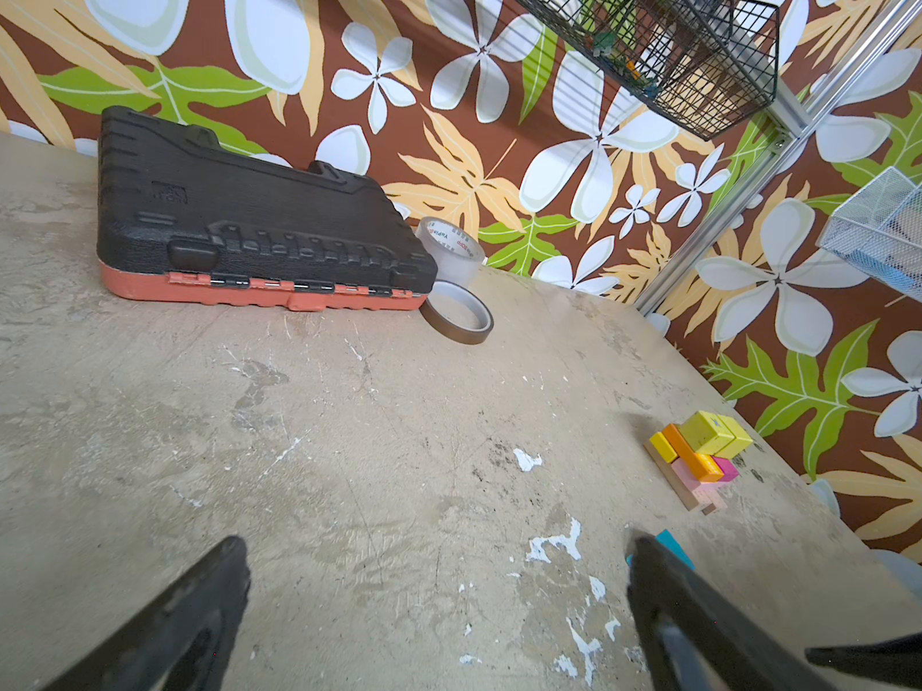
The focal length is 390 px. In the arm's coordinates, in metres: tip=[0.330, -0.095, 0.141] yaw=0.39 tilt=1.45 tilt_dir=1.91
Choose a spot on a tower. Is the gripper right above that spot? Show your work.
Tower: pixel (696, 455)
Spot straight below the gripper: below the image
Offset right in the image ≈ 0.325 m
Offset up in the image ≈ 0.208 m
Image right, in the arm's axes = (cos(yaw), sin(yaw)) = (cos(0.39), sin(0.39)) = (0.925, 0.380)
Image up, in the arm's axes = (-sin(yaw), cos(yaw)) = (-0.380, 0.925)
Move = offset right × image right + offset up × image up = 0.325 × (0.925, 0.380) + 0.208 × (-0.380, 0.925) = (0.222, 0.316) m
Target = tip + move = (0.330, -0.095) + (0.222, 0.316) = (0.552, 0.221) m
Distance to move = √(0.222² + 0.316²) = 0.386 m
Lined up (within 0.02 m)? 0.386 ≥ 0.02, so no
